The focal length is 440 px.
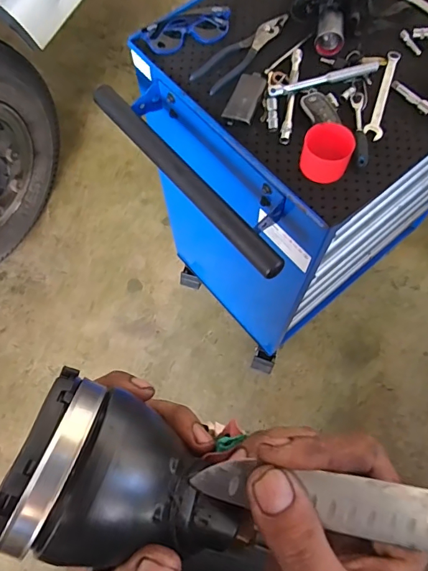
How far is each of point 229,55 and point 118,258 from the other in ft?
3.372

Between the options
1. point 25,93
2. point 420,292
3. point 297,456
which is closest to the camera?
point 297,456

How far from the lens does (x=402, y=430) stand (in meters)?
1.412

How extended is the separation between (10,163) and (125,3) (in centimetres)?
132.1

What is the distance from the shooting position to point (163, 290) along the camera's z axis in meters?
1.591

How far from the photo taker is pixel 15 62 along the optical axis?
1.308 metres

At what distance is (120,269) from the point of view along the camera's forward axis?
1.604m

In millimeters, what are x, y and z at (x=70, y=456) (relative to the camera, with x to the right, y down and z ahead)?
(-57, 68, 173)

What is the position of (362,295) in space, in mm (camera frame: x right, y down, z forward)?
(526, 34, 1537)

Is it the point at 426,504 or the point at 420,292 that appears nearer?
the point at 426,504

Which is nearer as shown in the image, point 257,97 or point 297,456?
point 297,456

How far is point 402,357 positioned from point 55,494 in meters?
1.483

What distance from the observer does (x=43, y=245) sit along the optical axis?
65.07 inches

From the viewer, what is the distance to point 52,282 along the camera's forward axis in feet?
5.278

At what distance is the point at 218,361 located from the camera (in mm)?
1495

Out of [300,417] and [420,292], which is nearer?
[300,417]

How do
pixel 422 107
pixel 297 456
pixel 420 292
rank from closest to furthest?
pixel 297 456 < pixel 422 107 < pixel 420 292

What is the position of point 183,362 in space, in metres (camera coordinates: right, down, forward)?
(-0.103, 0.262, 1.483)

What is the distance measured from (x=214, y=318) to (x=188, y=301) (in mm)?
115

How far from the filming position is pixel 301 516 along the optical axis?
0.184 metres

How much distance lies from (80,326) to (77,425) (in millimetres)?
1461

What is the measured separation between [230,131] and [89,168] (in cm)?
127.5

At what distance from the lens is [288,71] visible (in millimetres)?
688
